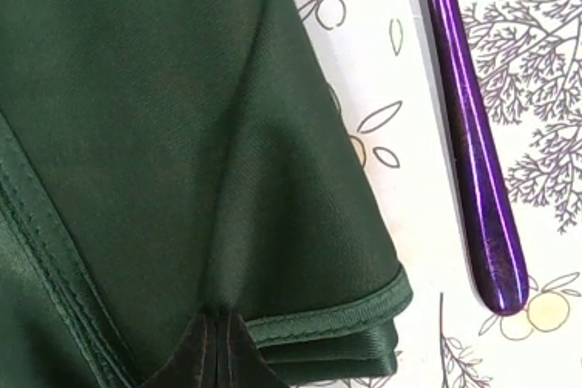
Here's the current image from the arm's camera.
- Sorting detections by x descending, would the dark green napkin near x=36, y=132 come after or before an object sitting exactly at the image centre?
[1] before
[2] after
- [2]
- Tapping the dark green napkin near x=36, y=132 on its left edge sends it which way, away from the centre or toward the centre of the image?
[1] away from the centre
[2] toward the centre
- [2]
